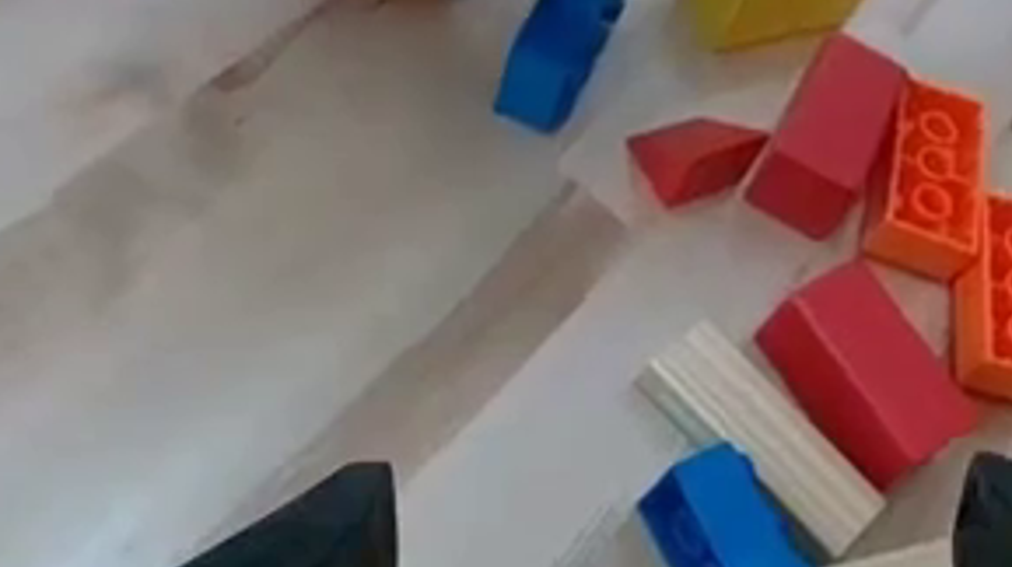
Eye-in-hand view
The width across the red block @ 849,351 works out to 4 cm.
At full length, the red block @ 849,351 measures close to 6 cm.
The red block @ 849,351 lies at roughly 33 cm from the camera.
